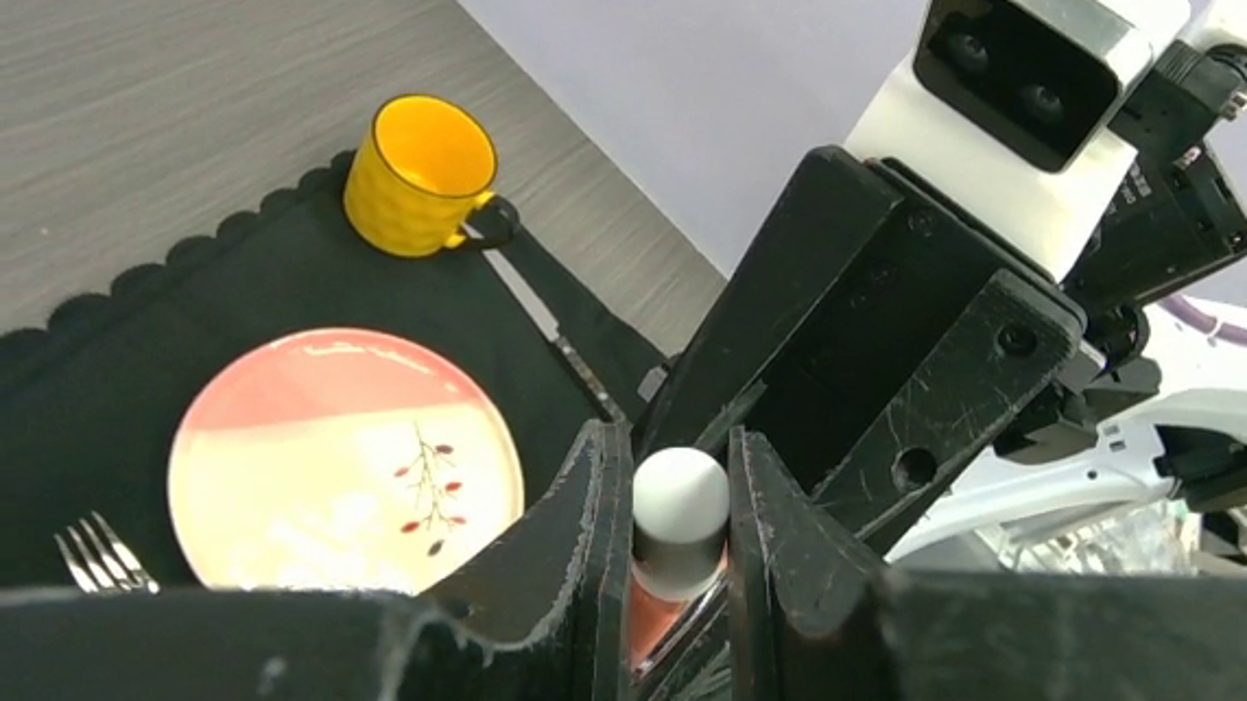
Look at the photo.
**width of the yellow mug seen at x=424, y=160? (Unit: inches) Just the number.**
4.2

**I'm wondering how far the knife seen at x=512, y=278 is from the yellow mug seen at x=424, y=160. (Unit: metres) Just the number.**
0.116

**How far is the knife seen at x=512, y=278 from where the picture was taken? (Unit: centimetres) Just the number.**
67.7

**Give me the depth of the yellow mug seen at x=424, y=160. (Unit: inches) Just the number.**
23.9

